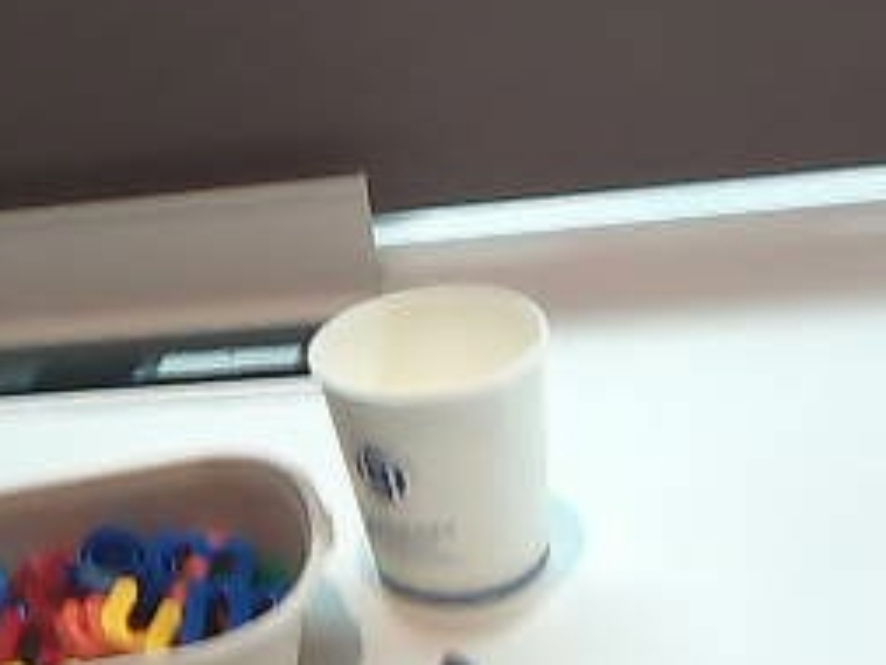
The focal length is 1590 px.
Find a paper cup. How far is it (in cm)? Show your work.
Position in the image: (425, 400)
Edge pixels: (428, 288), (428, 596)
Size in the image = 596 - 288 = 308 px
Actual size ≈ 9.5 cm
Distance from the camera = focal length * actual size / size in the image = 1590 * 9.5 / 308 = 49.0 cm
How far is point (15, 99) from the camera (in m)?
0.789
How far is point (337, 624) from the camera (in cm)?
49.9
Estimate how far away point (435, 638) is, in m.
0.484
